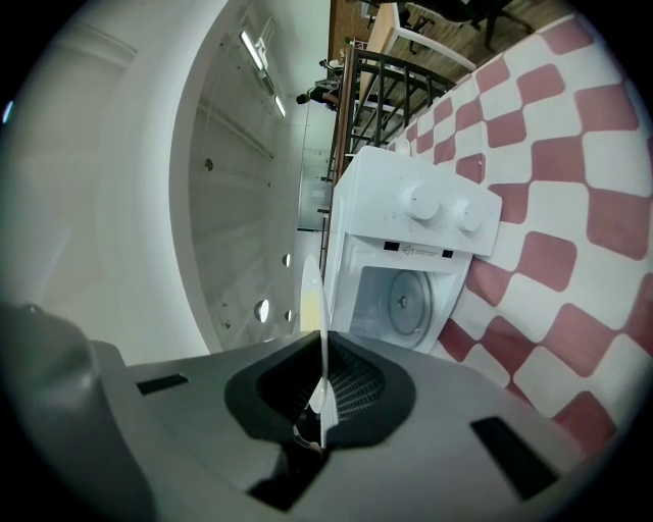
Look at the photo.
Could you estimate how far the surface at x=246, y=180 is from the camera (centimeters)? 381.9
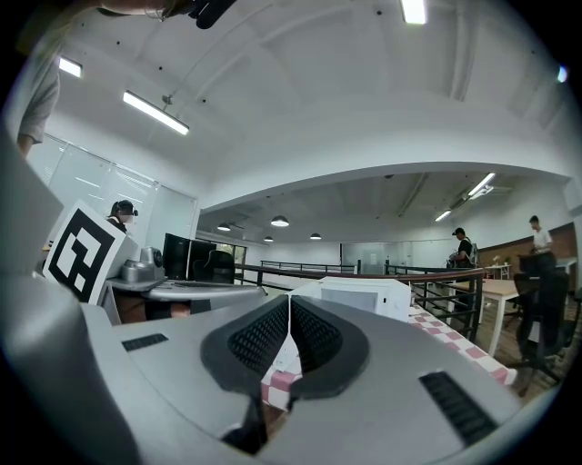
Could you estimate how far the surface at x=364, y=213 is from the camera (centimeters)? 532.5
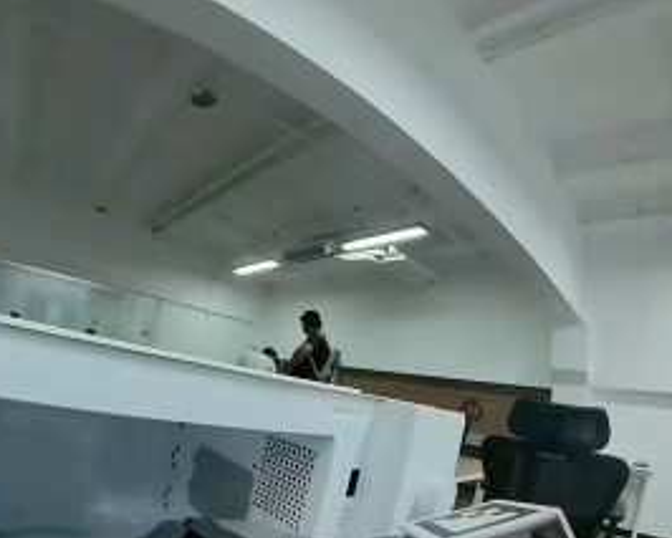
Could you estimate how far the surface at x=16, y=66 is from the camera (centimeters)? 253.4
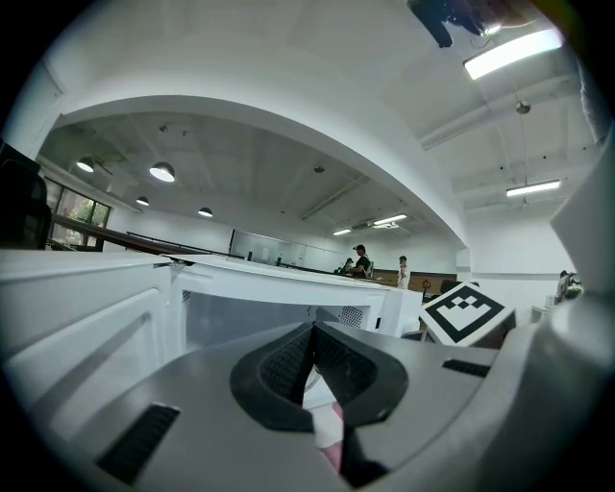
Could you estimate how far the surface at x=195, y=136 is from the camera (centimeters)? 232.1
